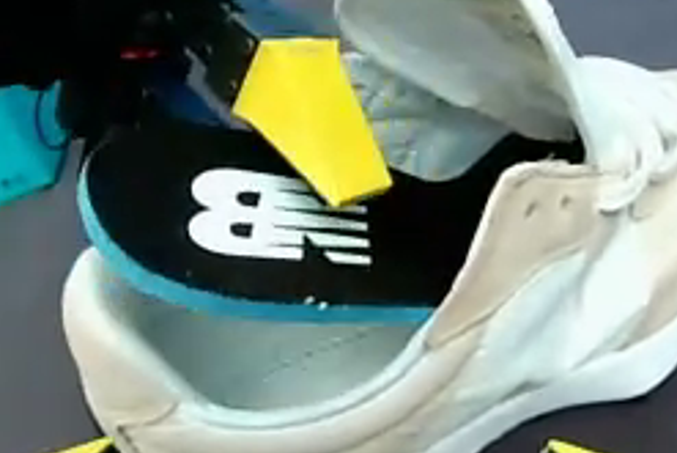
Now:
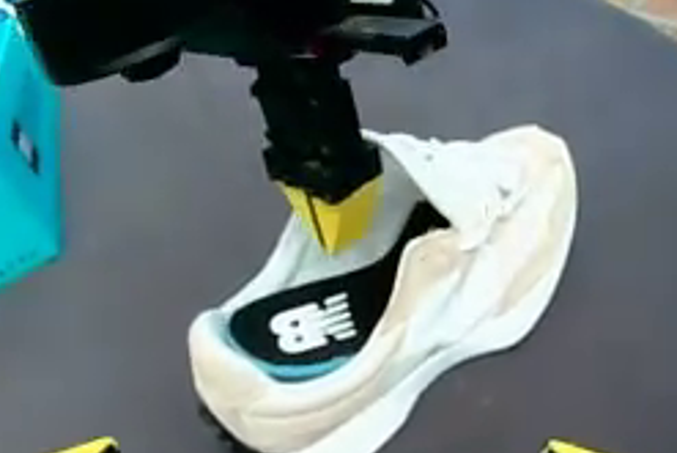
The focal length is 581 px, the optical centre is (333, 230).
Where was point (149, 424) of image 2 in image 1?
[84, 415]
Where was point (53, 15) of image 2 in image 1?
moved
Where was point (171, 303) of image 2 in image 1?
hidden
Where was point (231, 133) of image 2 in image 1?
hidden
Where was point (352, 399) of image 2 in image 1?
out of view
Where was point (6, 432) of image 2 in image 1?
out of view
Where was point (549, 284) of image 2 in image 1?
out of view
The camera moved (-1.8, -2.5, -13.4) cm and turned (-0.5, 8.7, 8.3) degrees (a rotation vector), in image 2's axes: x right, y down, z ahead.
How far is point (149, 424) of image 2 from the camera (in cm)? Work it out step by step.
In image 1: (84, 415)
Lens distortion: too large to triangulate
Depth ≈ 36.8 cm
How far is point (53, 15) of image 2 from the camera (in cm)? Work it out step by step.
In image 1: it moved, so can't triangulate
Depth ≈ 13.0 cm
